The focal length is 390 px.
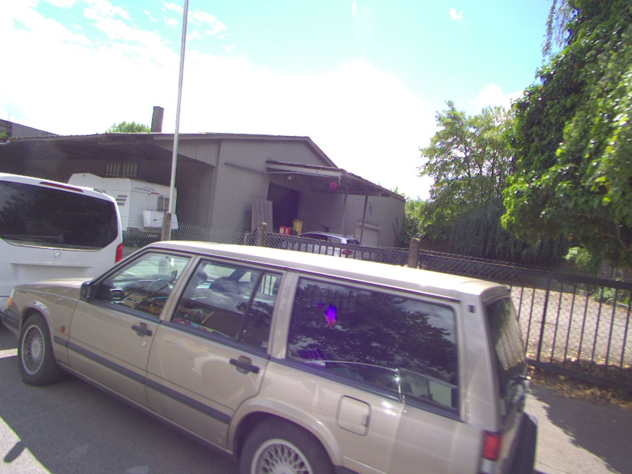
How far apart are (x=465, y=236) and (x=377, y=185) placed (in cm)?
1200

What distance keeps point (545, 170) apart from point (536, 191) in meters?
0.41

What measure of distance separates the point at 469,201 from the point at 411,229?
7.24 m

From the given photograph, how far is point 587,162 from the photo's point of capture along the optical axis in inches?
162

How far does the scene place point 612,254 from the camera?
5172mm

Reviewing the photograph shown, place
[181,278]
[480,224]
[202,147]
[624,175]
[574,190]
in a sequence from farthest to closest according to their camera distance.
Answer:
[480,224] → [202,147] → [574,190] → [624,175] → [181,278]

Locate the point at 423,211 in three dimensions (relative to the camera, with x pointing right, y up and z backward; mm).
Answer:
(9195, 2094, -33145)

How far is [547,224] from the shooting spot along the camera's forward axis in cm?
506

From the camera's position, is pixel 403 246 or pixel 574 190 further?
pixel 403 246

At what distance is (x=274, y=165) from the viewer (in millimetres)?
19749

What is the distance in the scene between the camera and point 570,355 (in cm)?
637

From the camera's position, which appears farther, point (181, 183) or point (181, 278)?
point (181, 183)

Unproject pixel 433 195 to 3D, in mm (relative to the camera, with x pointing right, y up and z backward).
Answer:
(11066, 3727, -36631)

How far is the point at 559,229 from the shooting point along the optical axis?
5.73 metres

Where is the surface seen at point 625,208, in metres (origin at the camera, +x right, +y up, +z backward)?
(2.85, 0.25, -3.54)

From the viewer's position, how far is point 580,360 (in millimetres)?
5436

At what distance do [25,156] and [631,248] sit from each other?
30318mm

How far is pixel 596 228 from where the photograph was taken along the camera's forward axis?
4.74 metres

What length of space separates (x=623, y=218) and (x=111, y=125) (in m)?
52.7

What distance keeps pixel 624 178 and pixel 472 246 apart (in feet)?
86.9

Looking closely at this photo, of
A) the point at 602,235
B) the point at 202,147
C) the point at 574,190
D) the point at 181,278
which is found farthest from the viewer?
the point at 202,147

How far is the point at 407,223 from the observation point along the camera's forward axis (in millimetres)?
36670

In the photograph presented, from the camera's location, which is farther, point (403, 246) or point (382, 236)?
point (403, 246)
